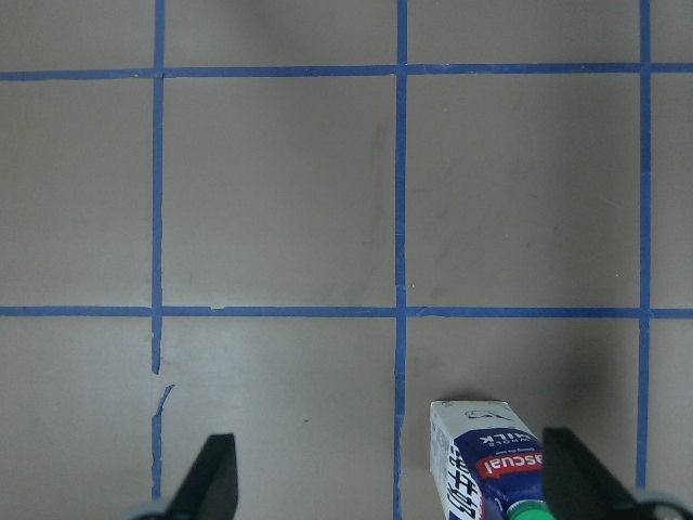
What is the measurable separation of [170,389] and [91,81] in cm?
31.9

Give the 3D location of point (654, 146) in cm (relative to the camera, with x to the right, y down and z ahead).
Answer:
(29.4, -10.7, 48.7)

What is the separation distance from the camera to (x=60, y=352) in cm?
50.7

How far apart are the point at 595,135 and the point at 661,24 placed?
4.96 inches

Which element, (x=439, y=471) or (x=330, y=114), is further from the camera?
(x=330, y=114)

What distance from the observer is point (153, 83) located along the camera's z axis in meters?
0.499

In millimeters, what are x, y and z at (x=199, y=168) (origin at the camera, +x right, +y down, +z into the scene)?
(-153, -88, 500)

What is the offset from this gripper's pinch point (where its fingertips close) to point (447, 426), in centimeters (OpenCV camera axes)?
(6.9, 8.3, 26.3)

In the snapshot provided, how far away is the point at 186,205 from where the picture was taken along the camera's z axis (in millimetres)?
501

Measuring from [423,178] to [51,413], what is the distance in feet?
1.466

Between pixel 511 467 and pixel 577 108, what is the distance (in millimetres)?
344

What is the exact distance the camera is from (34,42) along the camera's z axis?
1.645ft

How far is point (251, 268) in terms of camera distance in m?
0.500

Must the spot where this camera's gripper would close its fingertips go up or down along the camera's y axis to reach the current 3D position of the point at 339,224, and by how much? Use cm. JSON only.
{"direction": "up", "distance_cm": 9.2}

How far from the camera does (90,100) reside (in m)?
0.501

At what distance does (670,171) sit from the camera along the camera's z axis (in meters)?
0.487

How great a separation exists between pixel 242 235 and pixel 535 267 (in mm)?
292

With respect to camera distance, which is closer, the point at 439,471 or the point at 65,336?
the point at 439,471

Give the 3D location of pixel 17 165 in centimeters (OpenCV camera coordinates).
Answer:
(-33.9, -9.3, 50.4)

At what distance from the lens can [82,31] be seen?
1.640 feet

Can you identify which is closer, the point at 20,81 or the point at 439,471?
the point at 439,471

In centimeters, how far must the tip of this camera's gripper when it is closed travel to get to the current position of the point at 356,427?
35.9

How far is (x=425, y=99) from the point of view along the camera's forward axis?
49.2cm

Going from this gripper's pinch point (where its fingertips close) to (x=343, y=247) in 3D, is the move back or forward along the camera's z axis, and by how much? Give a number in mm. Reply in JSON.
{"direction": "forward", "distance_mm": 338}

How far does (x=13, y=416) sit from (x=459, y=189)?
1.671ft
